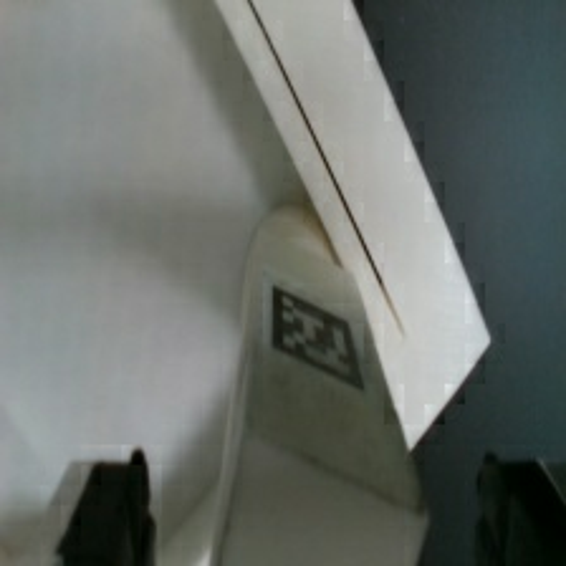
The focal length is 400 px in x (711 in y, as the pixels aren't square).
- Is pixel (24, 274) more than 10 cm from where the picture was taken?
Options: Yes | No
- Yes
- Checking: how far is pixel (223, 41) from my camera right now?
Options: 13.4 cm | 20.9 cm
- 13.4 cm
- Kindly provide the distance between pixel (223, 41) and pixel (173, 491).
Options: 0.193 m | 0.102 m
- 0.102 m
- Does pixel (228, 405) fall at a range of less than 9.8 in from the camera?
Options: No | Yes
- Yes
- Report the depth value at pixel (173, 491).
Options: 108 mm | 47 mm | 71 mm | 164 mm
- 164 mm
